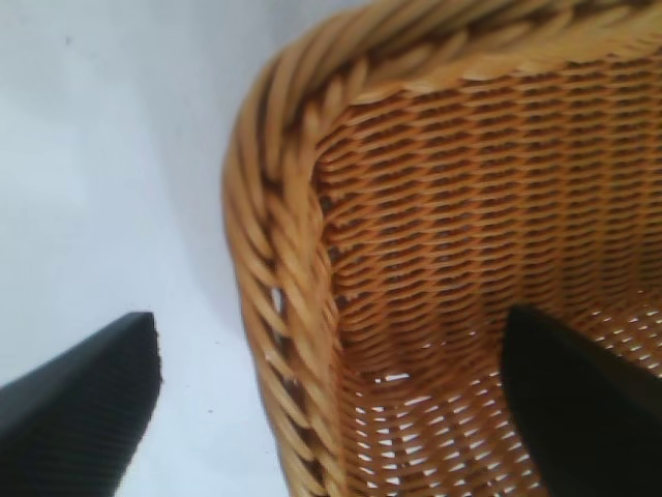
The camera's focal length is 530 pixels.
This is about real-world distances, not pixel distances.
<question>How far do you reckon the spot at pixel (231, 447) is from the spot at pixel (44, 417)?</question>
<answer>7.2 inches</answer>
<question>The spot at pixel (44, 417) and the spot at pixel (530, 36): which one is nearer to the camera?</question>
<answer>The spot at pixel (44, 417)</answer>
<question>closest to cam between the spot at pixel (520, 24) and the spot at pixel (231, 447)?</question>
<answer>The spot at pixel (520, 24)</answer>
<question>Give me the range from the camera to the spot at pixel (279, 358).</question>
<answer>4.5 inches</answer>
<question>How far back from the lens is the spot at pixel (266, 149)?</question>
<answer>3.8 inches</answer>
